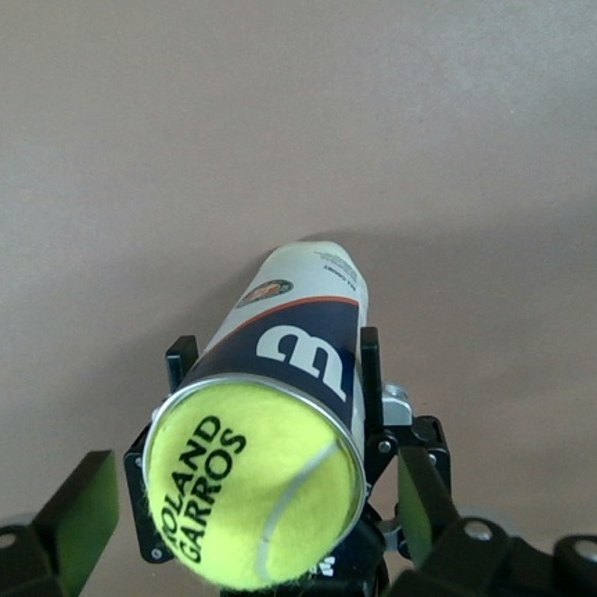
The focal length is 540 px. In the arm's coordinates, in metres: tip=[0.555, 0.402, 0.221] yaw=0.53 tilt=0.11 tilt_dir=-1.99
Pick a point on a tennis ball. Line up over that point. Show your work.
Tennis ball: at (251, 473)
Where the gripper would land: (257, 461)
Error right in the picture: about 0.000 m
Error up in the picture: about 0.004 m
Picture right, in the arm's axes = (cos(yaw), sin(yaw)) = (cos(0.53), sin(0.53)) = (0.863, 0.506)
Picture up, in the arm's axes = (-sin(yaw), cos(yaw)) = (-0.506, 0.863)
Move = error right * picture right + error up * picture up = 0.000 * (0.863, 0.506) + 0.004 * (-0.506, 0.863) = (-0.002, 0.003) m
Goal = tip + move = (0.555, 0.402) + (-0.002, 0.003) = (0.553, 0.405) m
Distance to move = sqrt((-0.002)^2 + 0.003^2) = 0.004 m
Lined up before moving (within 0.02 m)? 0.004 < 0.02, so yes
